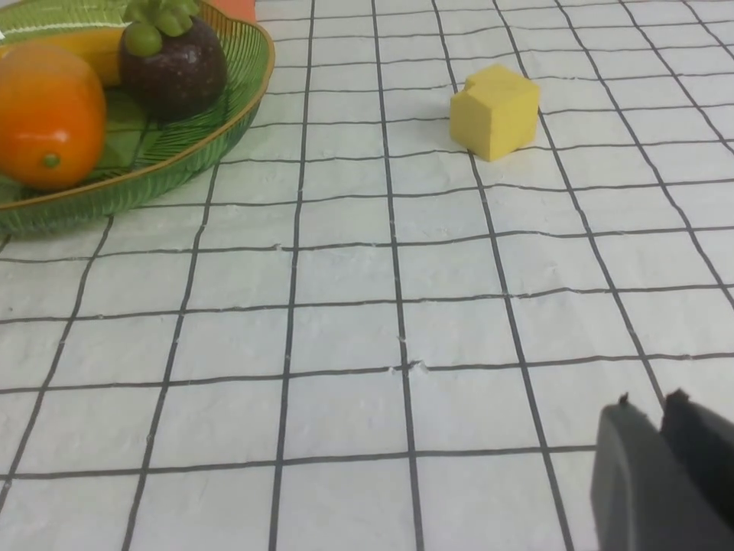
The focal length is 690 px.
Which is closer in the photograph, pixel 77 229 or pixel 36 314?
pixel 36 314

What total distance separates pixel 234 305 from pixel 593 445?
0.169m

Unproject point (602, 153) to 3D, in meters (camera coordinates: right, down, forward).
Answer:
(0.138, -0.072, 0.408)

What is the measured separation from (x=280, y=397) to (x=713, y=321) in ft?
0.637

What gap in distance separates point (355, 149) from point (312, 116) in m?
0.048

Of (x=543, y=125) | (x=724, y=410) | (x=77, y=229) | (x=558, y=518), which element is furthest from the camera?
(x=543, y=125)

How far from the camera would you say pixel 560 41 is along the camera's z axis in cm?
51.3

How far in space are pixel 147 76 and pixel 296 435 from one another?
250 millimetres

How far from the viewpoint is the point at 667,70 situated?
0.475m

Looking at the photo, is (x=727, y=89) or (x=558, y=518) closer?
(x=558, y=518)

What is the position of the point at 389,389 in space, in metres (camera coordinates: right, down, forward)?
(0.009, 0.047, 0.287)

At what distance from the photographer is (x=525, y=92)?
394mm

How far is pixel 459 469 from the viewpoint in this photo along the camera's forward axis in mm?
258

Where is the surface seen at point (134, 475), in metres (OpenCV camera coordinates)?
(-0.087, 0.075, 0.261)

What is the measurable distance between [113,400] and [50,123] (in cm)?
15.8

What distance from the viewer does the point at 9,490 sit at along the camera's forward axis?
259 mm

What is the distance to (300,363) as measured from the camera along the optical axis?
0.299 meters

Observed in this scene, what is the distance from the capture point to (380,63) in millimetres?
499

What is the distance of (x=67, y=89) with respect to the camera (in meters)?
0.373

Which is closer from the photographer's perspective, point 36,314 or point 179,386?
point 179,386

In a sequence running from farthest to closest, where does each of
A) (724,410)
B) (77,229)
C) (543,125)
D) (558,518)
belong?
(543,125) > (77,229) > (724,410) > (558,518)

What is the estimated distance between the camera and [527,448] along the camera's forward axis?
264 millimetres

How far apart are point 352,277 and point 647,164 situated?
0.190 m
